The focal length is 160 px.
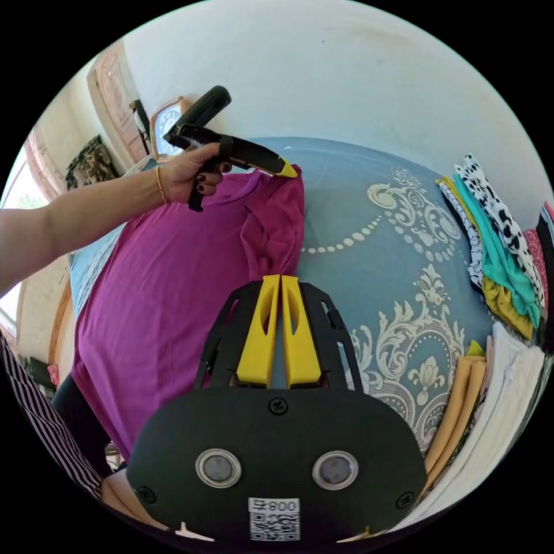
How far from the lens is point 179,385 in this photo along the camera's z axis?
0.166 metres

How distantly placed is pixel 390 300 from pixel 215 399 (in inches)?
8.50

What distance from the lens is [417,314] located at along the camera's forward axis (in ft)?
0.532

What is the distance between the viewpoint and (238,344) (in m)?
0.071

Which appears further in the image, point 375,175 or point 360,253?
point 375,175

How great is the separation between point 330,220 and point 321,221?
0.056 ft

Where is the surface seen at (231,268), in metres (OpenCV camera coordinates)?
(-0.069, -0.021, 0.241)

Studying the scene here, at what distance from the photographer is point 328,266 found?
21.8 centimetres

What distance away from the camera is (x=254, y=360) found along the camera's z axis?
2.56 inches

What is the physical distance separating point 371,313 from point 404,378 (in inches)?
3.61

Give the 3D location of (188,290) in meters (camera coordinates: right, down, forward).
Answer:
(-0.138, 0.013, 0.234)

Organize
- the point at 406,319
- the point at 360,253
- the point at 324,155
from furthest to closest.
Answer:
the point at 324,155 → the point at 360,253 → the point at 406,319

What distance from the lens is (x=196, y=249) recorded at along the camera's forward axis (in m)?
0.273

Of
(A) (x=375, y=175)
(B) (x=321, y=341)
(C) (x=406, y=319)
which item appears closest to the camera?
(B) (x=321, y=341)

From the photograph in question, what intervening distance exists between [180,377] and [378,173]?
23.14 inches

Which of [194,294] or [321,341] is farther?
[194,294]

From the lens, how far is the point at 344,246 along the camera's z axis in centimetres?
23.0

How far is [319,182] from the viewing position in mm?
318

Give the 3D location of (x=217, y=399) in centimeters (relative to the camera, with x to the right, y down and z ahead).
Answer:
(-2.0, 4.0, 4.5)

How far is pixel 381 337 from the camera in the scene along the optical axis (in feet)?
0.531

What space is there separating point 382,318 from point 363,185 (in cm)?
29.8

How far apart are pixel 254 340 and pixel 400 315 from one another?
0.627 feet

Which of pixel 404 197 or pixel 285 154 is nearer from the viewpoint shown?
pixel 404 197
